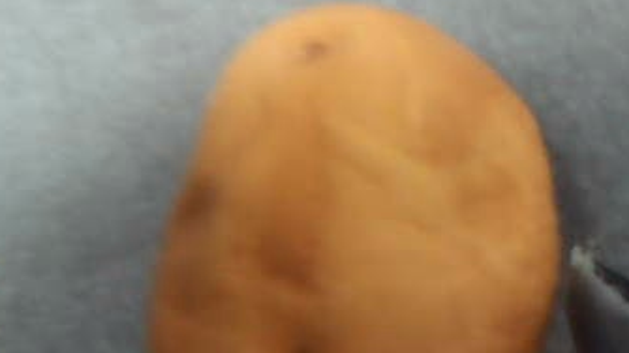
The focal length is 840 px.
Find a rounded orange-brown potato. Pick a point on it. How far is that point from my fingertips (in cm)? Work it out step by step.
Where the fingertips would meet: at (290, 274), depth ≈ 13.4 cm
Rounded orange-brown potato: at (361, 256), depth ≈ 10.5 cm
Forward = object depth - fingertip depth = 10.5 - 13.4 = -2.9 cm
Right of the fingertips ≈ 0.9 cm
Down from the fingertips ≈ -0.8 cm
Distance = sqrt(forward^2 + right^2 + down^2) = sqrt((-2.9)^2 + 0.9^2 + (-0.8)^2) = 3.1 cm
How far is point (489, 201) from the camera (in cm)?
11.1
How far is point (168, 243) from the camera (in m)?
0.125
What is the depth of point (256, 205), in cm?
10.9
